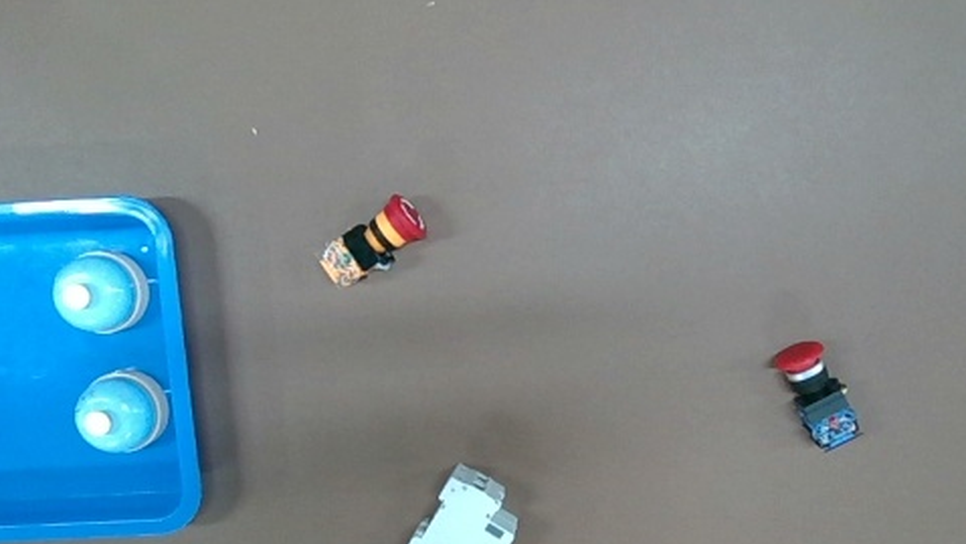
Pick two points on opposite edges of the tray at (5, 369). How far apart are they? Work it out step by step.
True size ~ 26.2 cm
Opposite edges: (44, 203), (60, 538)
Size in pixels = sqrt((60 - 44)**2 + (538 - 203)**2) = 335 px
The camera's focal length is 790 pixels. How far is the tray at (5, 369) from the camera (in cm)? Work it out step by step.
Distance = focal length * true size / size in pixels = 790 * 26.2 / 335 = 61.8 cm
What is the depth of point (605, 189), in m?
0.593
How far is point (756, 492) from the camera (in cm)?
61.9
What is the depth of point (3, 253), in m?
0.614
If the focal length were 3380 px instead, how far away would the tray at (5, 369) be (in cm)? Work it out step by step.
Distance = focal length * true size / size in pixels = 3380 * 26.2 / 335 = 264.3 cm
